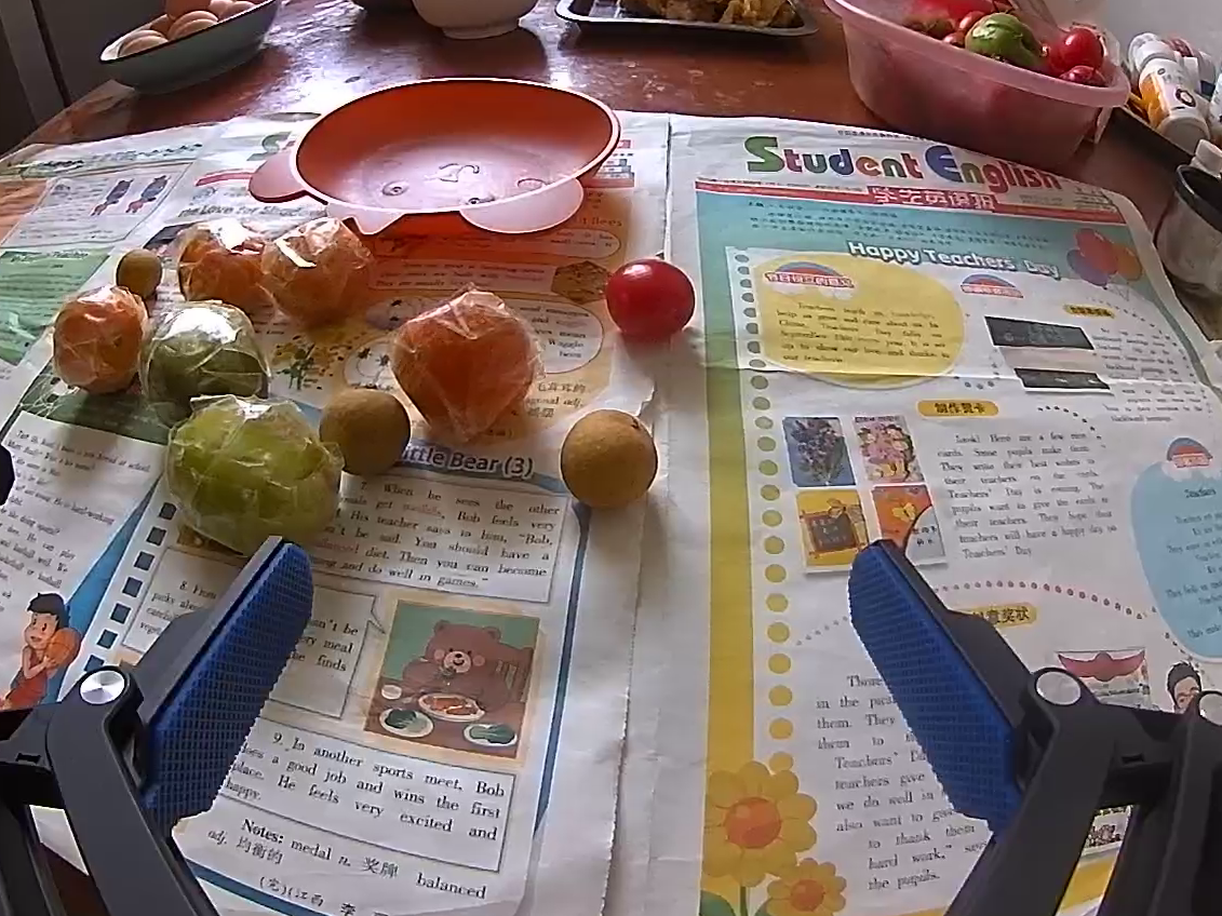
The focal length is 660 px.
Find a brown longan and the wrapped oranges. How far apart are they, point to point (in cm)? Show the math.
Brown longan: pixel (608, 457), depth ≈ 16.6 cm
Wrapped oranges: pixel (462, 362), depth ≈ 17.8 cm
Difference across the image ≈ 4.6 cm
Depth difference = 17.8 - 16.6 = 1.2 cm
Distance = √(difference across the image² + depth difference²) = √(4.6² + 1.2²) = 4.8 cm
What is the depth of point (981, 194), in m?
0.28
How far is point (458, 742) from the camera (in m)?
0.13
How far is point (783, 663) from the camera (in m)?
0.14
